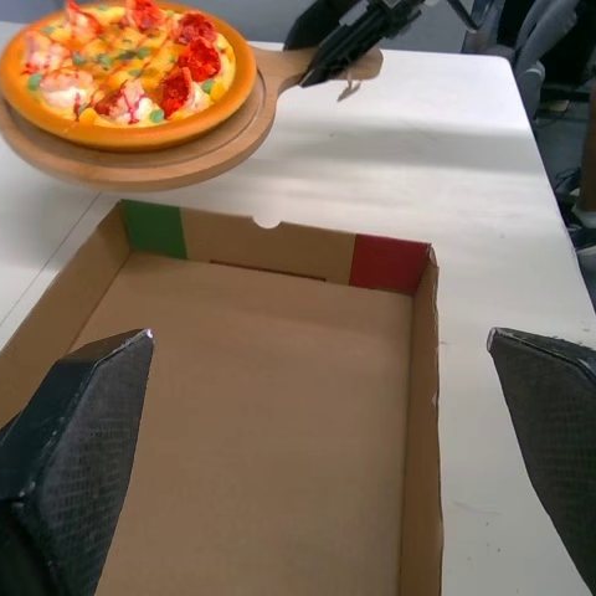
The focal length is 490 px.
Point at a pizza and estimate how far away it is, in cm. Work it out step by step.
Position in the image: (135, 65)
Endpoints: (0, 66), (248, 63)
Size in pixels = √((248 − 0)² + (66 − 63)²) = 248 px
True size ≈ 15.3 cm
Depth = focal length × true size / size in pixels = 490 × 15.3 / 248 = 30.2 cm
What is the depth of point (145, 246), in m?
0.36
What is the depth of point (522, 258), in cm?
36.7
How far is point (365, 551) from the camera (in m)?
0.23
